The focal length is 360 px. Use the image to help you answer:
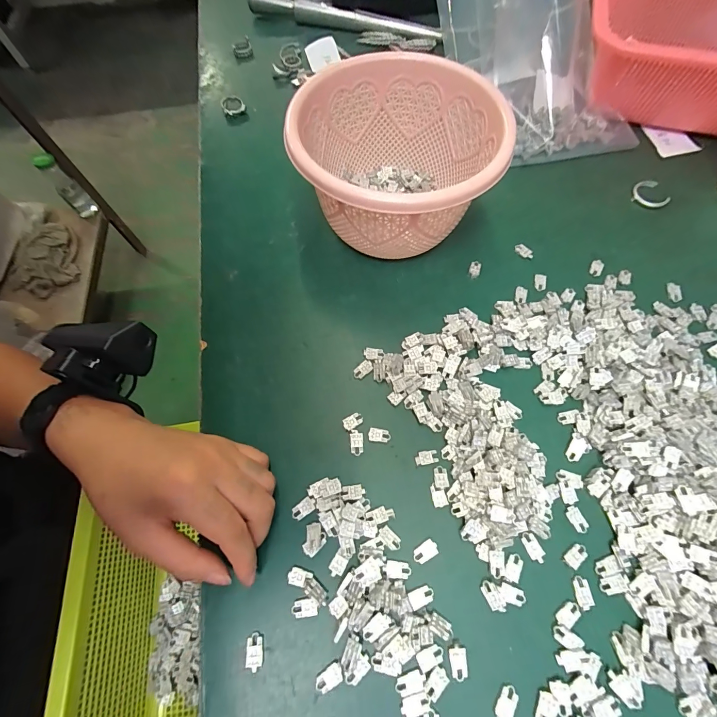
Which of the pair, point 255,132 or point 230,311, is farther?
point 255,132

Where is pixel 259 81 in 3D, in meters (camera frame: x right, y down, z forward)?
(-0.112, -0.312, 0.402)

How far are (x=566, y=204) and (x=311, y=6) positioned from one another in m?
0.383

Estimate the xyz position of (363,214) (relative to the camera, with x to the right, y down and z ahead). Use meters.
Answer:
(0.004, -0.094, 0.234)

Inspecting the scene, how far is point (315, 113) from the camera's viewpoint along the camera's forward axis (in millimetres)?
261

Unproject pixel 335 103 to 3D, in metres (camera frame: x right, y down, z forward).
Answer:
(-0.018, -0.195, 0.273)

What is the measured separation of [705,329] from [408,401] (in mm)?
233

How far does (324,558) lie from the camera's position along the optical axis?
0.207m

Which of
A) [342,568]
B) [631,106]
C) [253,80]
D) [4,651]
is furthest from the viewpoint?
[253,80]

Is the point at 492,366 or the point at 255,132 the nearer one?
the point at 492,366

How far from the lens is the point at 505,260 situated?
0.977 feet

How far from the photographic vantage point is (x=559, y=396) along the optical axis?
24.7 cm

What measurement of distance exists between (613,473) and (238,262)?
306mm

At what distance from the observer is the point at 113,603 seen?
275mm

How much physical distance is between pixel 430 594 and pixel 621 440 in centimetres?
15.0

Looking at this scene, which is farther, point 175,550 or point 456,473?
point 456,473

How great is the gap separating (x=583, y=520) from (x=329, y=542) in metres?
0.154

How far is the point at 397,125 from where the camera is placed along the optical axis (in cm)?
30.4

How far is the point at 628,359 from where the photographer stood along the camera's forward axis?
9.70 inches

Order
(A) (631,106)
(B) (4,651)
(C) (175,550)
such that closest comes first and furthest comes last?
(C) (175,550)
(B) (4,651)
(A) (631,106)

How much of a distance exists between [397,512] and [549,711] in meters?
0.116

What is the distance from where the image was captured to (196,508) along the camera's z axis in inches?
6.82

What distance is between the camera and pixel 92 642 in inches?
10.30
